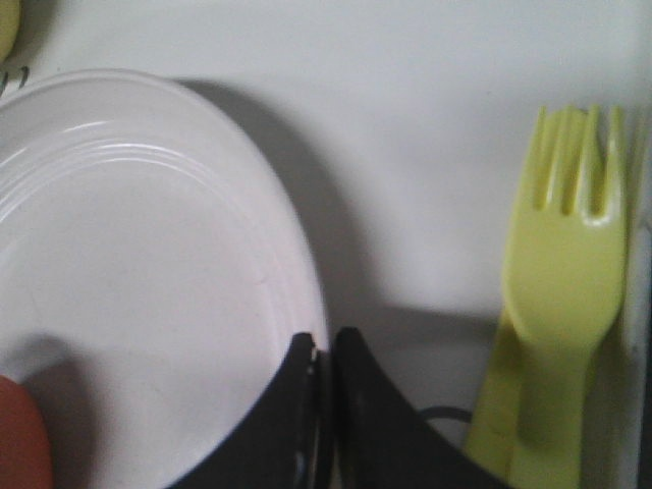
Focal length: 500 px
the plate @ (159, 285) left/right from fingers: left: 5.5 cm
gripper advance to level with the plate: 4.4 cm
